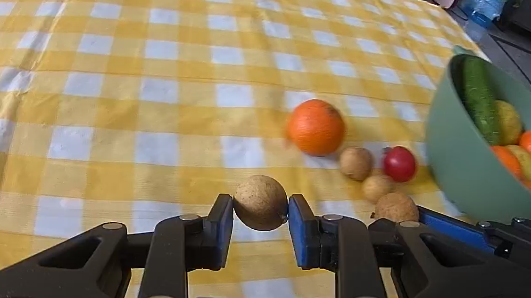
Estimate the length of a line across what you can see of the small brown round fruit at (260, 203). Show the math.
Actual span ≈ 2.4 cm
Edges: (260, 175), (260, 230)
Span in the image = 230 - 175 = 55 px
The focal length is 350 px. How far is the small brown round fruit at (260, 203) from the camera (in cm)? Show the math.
Depth = focal length * actual span / span in the image = 350 * 2.4 / 55 = 15.3 cm
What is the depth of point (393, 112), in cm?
34.8
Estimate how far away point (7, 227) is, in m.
0.164
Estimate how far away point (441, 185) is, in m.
0.282
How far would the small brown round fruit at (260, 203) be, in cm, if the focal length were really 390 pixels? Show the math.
Depth = focal length * actual span / span in the image = 390 * 2.4 / 55 = 17.0 cm
